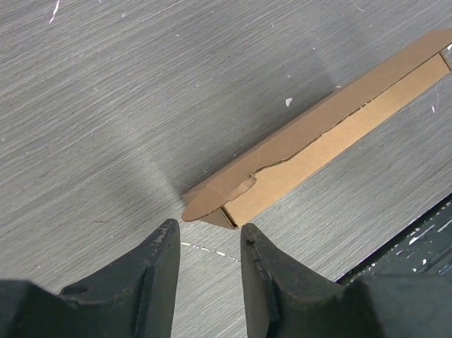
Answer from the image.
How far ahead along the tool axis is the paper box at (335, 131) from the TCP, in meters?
Around 0.081 m forward.

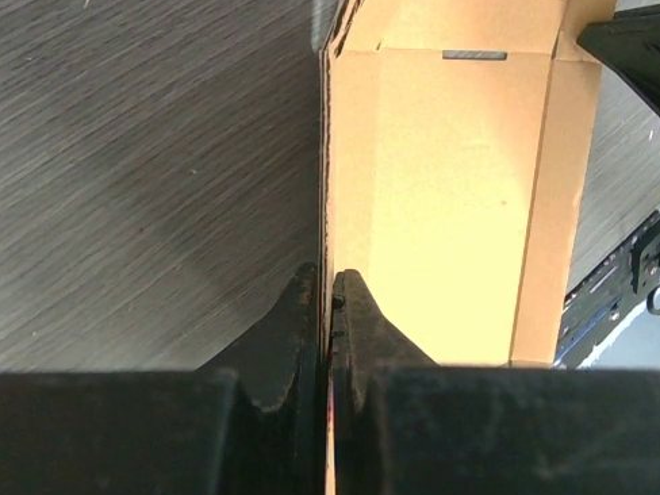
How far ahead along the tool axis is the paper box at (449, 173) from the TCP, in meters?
Around 0.118 m forward.

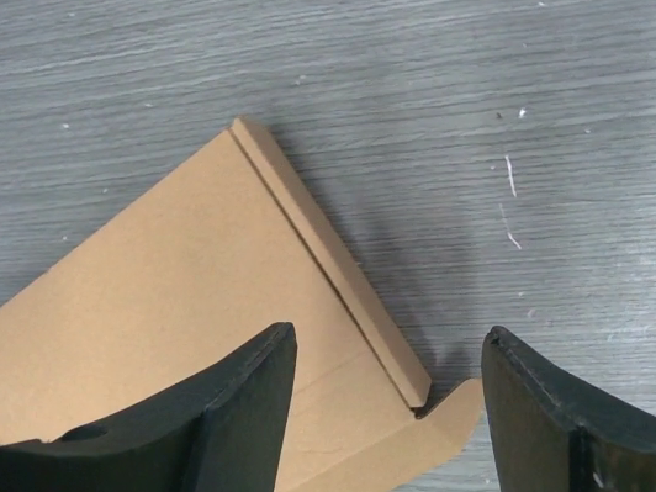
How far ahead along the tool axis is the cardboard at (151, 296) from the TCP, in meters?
Around 0.048 m forward.

